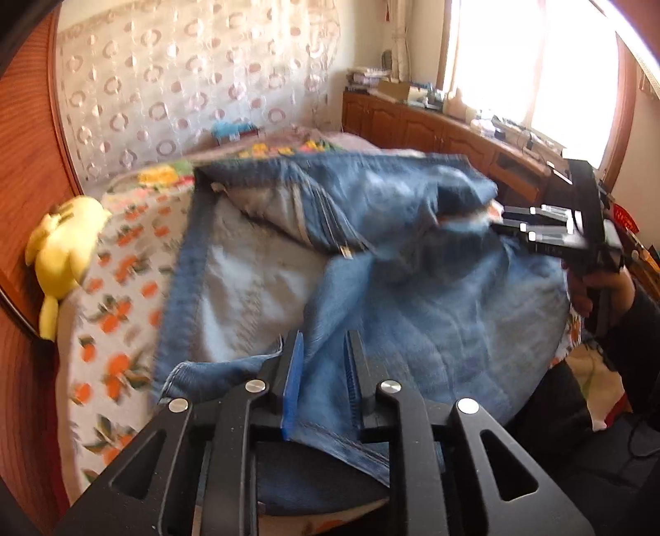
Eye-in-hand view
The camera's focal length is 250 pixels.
### How much distance separates the camera from the point at (123, 357)?
1) 33.5cm 2) 16.5cm
2

### Measured from the camera, is the point at (137, 404) farther than the point at (362, 183)?
1) Yes 2) No
2

### Tell me the distance from the camera to the point at (216, 224).
1) 19.2cm 2) 27.1cm
2

### Estimate the distance between the camera and the point at (354, 366).
1) 12.7cm 2) 4.1cm 3) 6.0cm 4) 8.7cm
4

### what is distance of the point at (253, 148) to the camera
1) 491.4cm 2) 237.6cm 3) 114.9cm 4) 55.5cm
3

### how far the point at (253, 148) from the point at (123, 357)
1) 123.7cm 2) 270.5cm
1

### Depth to the point at (142, 134), please.
1) 129.4cm 2) 60.6cm 3) 28.4cm 4) 13.3cm
1

